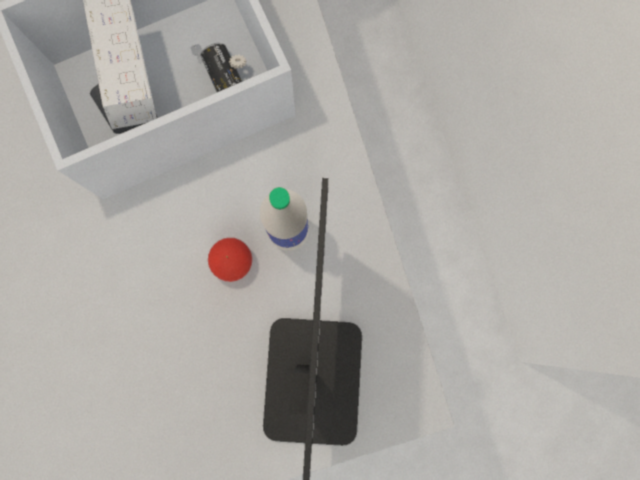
Measure how far the monitor at pixel (331, 373) and the box at pixel (119, 62) are from each other. Answer in a sentence.
Answer:
I get 645 mm.
What distance separates the spot at (610, 413) from the camera? Tell me briefly.
Answer:
1849 mm, roughly.
How far does the camera sit from the monitor at pixel (331, 373)? Answer in a sentence.
Answer:
It's 1188 mm away.
Depth reading at the bottle at pixel (285, 218)? Answer in a sentence.
Answer:
The depth is 1006 mm.
